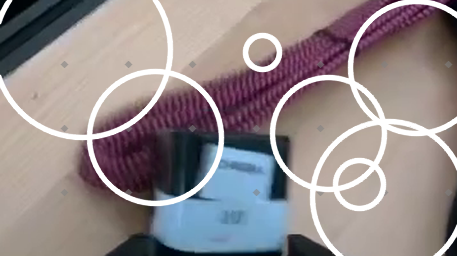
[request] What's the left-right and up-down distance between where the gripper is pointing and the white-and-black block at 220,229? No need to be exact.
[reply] Right: 1 mm, up: 8 mm
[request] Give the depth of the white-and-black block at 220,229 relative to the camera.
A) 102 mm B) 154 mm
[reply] A
